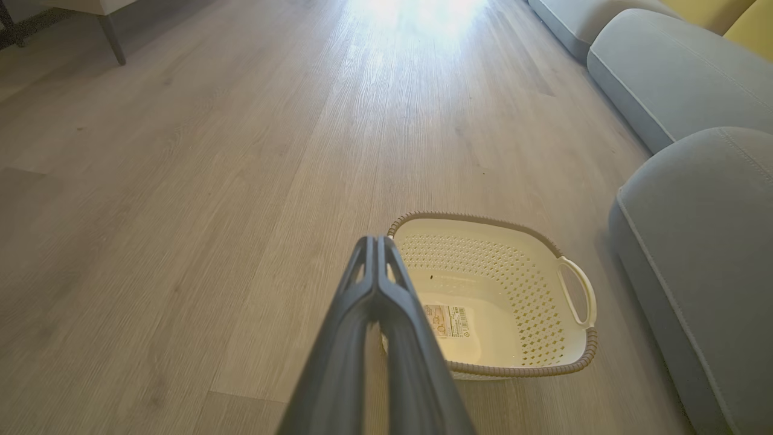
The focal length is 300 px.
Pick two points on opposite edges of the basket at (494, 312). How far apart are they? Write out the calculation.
Actual span ≈ 24.3 cm
Opposite edges: (488, 219), (499, 378)
Apparent span = √((499 - 488)² + (378 - 219)²) = 159 px
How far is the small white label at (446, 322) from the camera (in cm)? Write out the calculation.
Actual span ≈ 5.4 cm
Opposite edges: (446, 306), (446, 337)
Apparent span = 337 - 306 = 31 px
Depth = focal length · actual span / apparent span = 300 · 5.4 / 31 = 52.3 cm
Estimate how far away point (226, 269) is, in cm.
53.1
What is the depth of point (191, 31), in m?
1.073
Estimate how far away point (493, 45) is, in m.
1.575
